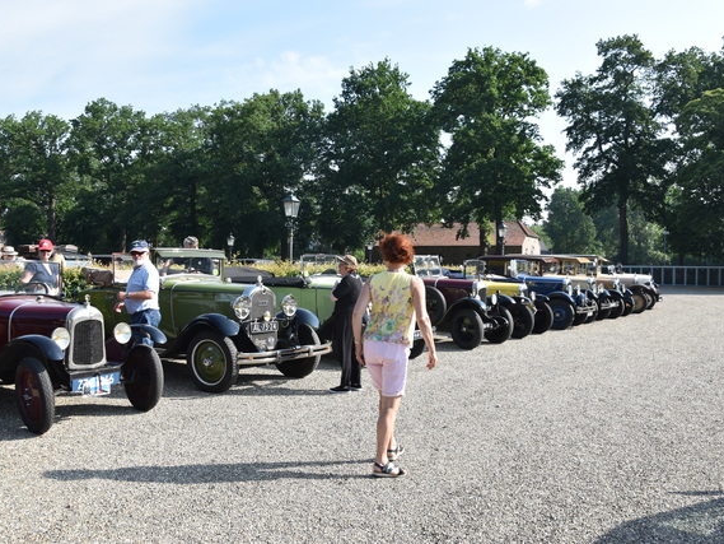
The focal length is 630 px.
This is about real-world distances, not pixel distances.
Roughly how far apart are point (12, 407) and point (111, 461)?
253 centimetres

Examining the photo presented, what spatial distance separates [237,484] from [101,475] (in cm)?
103

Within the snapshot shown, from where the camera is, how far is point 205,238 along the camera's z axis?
52174 millimetres

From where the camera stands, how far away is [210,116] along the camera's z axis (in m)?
50.5

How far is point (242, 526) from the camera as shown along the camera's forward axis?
3.62 metres

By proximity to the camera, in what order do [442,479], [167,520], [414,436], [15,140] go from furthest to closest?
[15,140], [414,436], [442,479], [167,520]

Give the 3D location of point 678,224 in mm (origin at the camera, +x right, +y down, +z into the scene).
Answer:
(19891, -2957, 39395)

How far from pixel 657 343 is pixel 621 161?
33.8 metres

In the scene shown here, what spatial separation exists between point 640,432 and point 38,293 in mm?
6186

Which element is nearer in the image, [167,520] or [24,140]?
[167,520]

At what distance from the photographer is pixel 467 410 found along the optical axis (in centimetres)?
657

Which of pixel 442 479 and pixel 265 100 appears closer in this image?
pixel 442 479

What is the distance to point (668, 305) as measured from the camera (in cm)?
2384

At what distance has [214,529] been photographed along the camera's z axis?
3.59m

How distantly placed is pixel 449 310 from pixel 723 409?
5.61 m

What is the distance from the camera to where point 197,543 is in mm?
3405

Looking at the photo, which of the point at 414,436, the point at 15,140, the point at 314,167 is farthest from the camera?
the point at 15,140

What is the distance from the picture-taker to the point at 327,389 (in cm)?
784

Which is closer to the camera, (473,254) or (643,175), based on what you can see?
(643,175)

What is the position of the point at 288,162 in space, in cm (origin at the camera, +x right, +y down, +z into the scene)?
(-486, -722, 4134)

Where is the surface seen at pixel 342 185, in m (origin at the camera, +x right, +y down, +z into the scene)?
(-1.25, -5.67, 41.06)

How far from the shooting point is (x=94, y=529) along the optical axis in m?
3.60

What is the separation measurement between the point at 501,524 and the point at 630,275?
20815 millimetres
